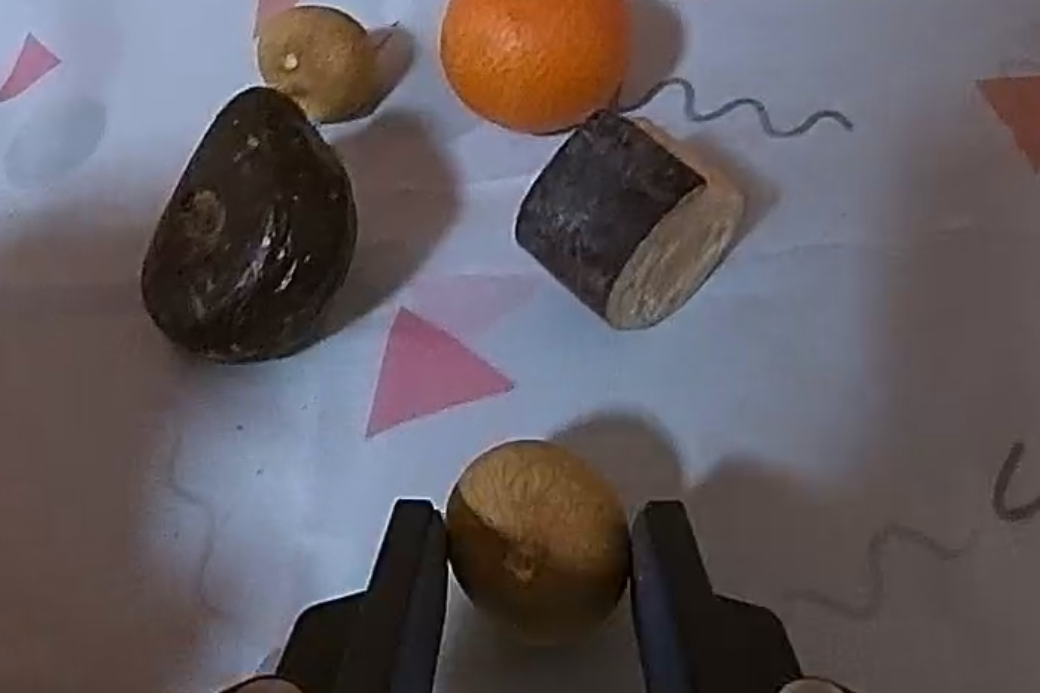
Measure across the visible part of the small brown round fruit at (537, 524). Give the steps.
True size: about 2.7 cm
Endpoints: (537, 440), (537, 635)
Size in the image = 635 - 440 = 195 px
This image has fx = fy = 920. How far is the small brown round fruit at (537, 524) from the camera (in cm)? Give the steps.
Distance from the camera = focal length * true size / size in the image = 920 * 2.7 / 195 = 12.7 cm
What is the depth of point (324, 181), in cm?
15.4
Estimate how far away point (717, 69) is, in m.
0.197
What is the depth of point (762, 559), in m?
0.131
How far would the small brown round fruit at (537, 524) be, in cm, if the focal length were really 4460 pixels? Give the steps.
Distance from the camera = focal length * true size / size in the image = 4460 * 2.7 / 195 = 61.8 cm
